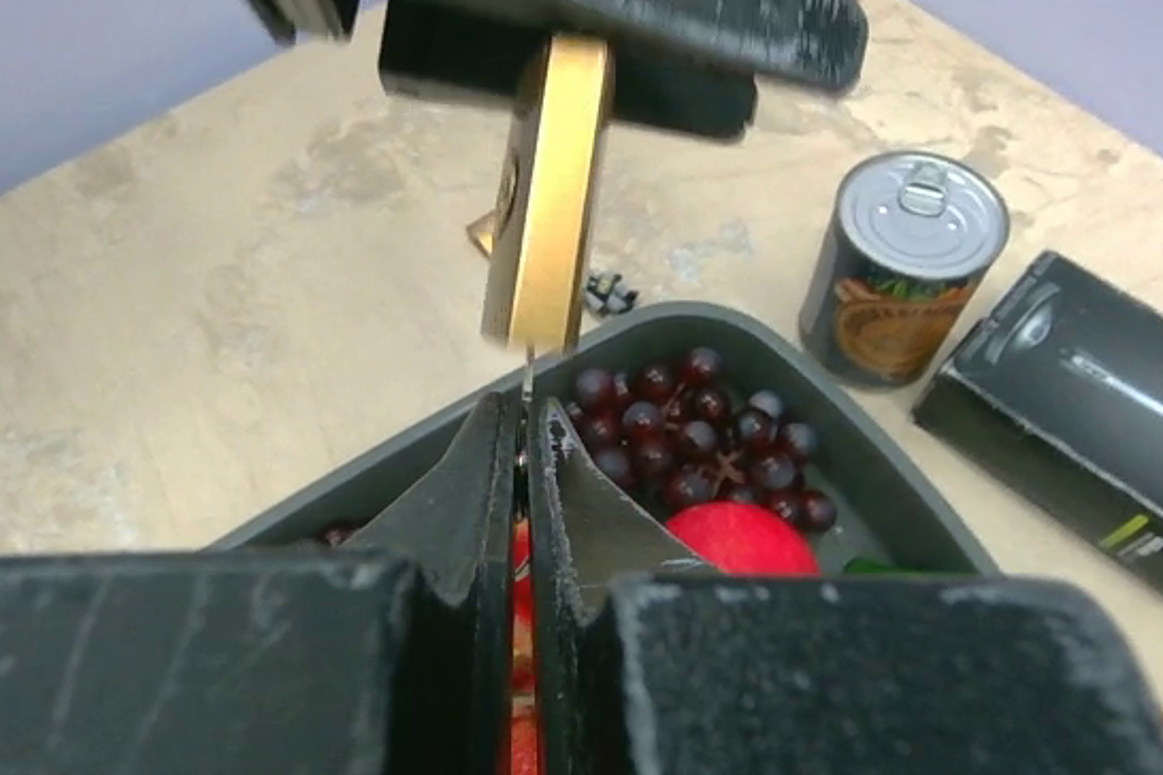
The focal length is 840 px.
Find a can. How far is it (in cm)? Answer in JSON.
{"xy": [919, 231], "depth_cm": 37.3}
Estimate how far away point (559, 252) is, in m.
0.121
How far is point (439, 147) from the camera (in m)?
0.577
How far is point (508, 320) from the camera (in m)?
0.121
